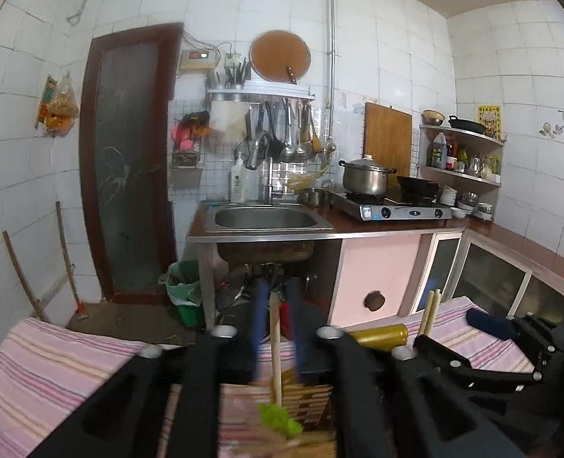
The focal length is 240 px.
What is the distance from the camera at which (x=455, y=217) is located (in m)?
1.375

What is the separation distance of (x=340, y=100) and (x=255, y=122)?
1.899 ft

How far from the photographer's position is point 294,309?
0.296 feet

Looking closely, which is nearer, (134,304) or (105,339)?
(105,339)

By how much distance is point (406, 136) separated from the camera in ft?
4.927

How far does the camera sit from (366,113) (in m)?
1.387

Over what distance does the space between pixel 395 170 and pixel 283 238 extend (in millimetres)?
680

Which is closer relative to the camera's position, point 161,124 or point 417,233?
point 417,233

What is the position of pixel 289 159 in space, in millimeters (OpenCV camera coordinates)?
(43, -375, 1272)

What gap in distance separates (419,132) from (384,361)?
6.478ft

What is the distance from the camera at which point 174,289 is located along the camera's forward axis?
108.3cm

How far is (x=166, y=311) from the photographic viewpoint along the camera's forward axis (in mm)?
1438

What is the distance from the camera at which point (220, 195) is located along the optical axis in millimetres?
1348

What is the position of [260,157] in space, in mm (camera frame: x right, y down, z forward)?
(-109, -376, 1219)

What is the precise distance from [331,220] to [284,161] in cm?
42.0

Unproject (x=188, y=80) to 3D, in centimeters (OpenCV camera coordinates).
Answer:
(-51.8, -83.6, 109.2)

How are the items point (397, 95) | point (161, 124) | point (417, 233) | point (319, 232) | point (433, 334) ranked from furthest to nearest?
point (397, 95), point (161, 124), point (417, 233), point (319, 232), point (433, 334)

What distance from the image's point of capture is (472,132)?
119.8 centimetres

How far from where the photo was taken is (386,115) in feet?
4.665

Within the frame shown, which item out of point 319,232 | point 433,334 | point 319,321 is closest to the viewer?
point 319,321

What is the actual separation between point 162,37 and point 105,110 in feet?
1.851

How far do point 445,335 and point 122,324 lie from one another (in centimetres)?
166.1

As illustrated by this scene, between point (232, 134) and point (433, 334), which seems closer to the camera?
point (433, 334)
